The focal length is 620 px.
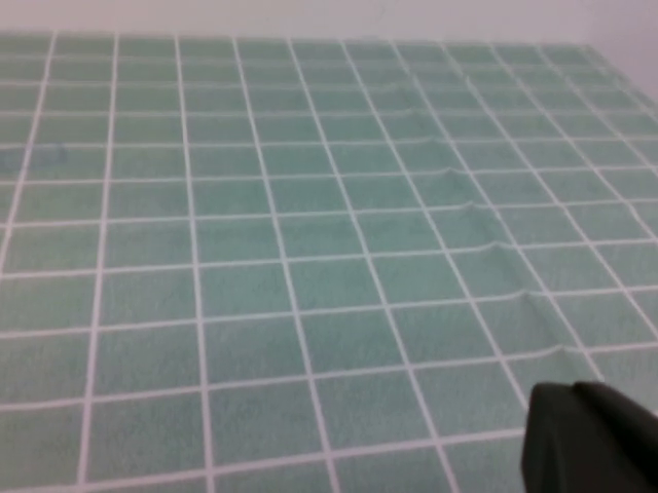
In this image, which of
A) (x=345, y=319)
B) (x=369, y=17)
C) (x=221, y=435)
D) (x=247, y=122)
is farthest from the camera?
(x=369, y=17)

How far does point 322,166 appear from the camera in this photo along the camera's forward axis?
0.417 m

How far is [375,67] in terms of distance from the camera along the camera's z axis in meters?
0.529

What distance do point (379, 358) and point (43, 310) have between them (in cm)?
16.3

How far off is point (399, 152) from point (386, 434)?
22.8cm

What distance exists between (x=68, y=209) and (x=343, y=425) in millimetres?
194

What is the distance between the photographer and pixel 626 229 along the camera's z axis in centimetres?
41.2

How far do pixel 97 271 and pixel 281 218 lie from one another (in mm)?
110

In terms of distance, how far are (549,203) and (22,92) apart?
14.42 inches

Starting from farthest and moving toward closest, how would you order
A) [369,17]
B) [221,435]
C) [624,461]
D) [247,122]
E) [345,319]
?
[369,17] → [247,122] → [345,319] → [221,435] → [624,461]

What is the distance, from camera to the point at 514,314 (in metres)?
0.341

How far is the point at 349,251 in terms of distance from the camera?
14.19 inches

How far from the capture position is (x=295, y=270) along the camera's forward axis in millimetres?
342

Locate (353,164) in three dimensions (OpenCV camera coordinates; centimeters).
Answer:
(2.2, -6.1, 42.4)

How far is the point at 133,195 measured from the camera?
0.363m

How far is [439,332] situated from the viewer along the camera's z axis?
32.4 centimetres

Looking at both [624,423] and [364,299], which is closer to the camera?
[624,423]

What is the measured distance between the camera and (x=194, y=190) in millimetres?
380

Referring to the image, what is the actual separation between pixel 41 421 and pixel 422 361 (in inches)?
6.82

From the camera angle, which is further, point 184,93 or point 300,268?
point 184,93

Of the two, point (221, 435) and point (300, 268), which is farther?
point (300, 268)

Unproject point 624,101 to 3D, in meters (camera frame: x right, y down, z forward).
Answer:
(0.264, -0.133, 0.545)

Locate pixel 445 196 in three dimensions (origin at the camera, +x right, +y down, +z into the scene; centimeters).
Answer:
(8.3, -3.8, 41.2)
